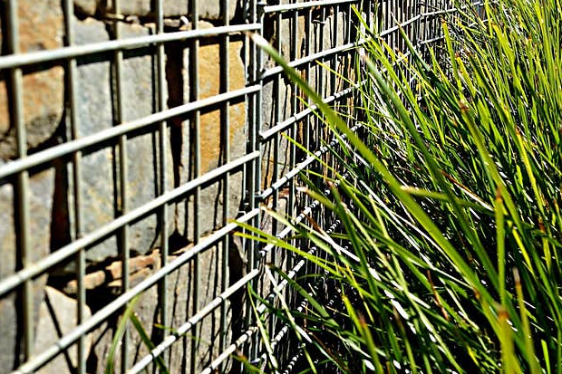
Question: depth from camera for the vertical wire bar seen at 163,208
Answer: About 141.5 centimetres

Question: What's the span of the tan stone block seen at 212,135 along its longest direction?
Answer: About 21.7 centimetres

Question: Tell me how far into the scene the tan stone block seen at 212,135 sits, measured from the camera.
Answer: About 156.5 centimetres

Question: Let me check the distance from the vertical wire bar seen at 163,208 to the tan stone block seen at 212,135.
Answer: About 17.9 centimetres

